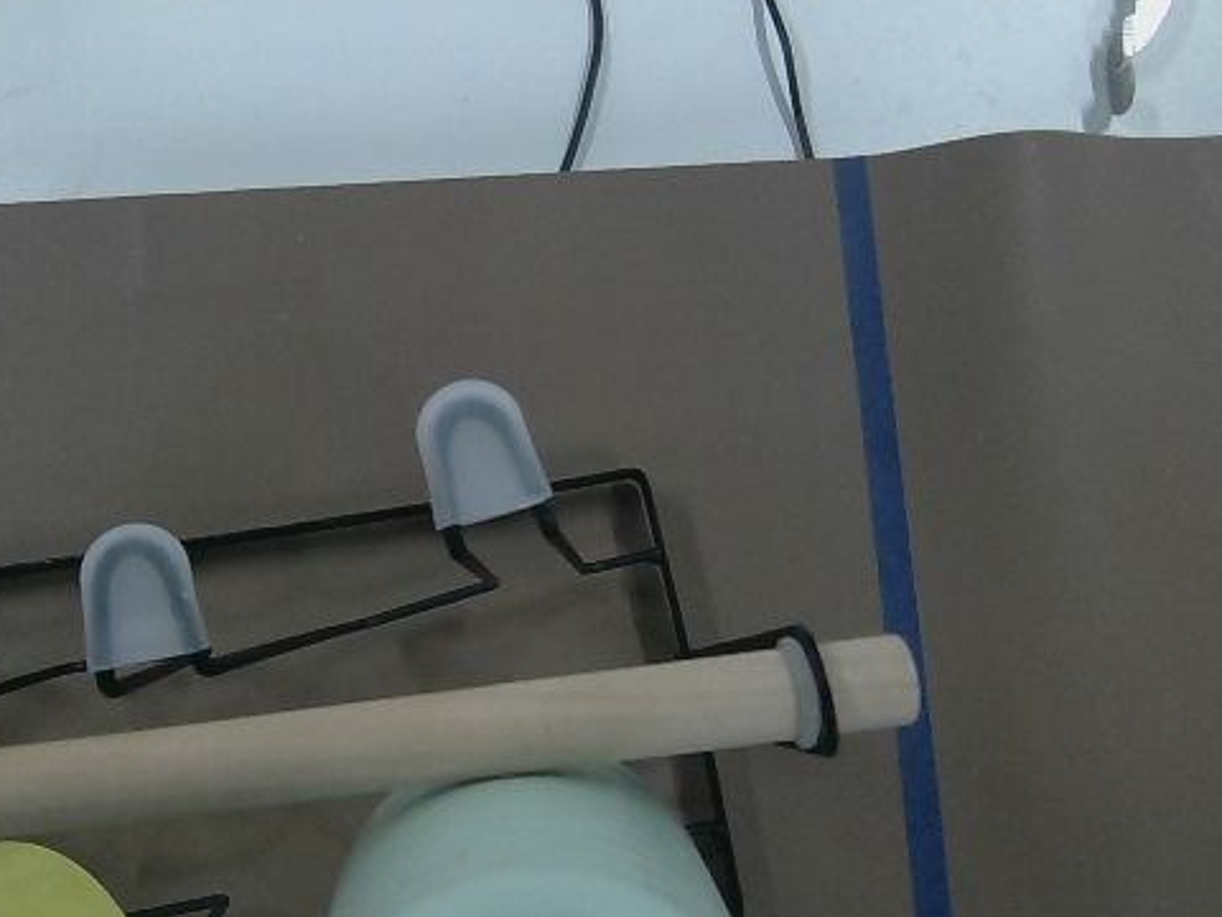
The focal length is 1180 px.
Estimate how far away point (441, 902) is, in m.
0.164
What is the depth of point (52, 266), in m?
0.395
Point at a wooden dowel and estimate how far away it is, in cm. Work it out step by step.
Pixel: (721, 701)
Endpoints: (209, 720), (220, 809)
Size in the image = sqrt((220 - 209)^2 + (809 - 720)^2) = 90 px
Actual size: about 1.5 cm
Distance = focal length * actual size / size in the image = 1180 * 1.5 / 90 = 19.7 cm
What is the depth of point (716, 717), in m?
0.195
